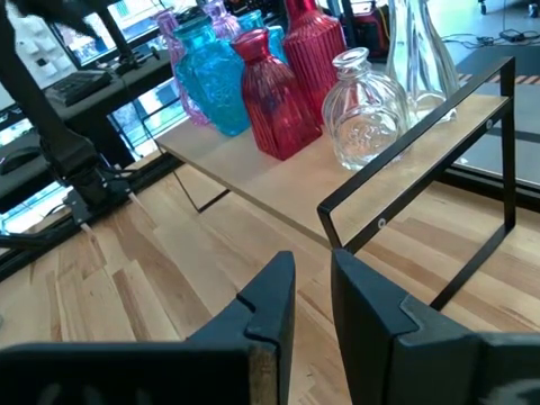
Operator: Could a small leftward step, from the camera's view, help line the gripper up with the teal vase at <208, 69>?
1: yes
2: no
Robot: 1: yes
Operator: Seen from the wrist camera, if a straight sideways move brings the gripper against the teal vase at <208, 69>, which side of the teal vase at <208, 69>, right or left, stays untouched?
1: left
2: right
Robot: 1: left
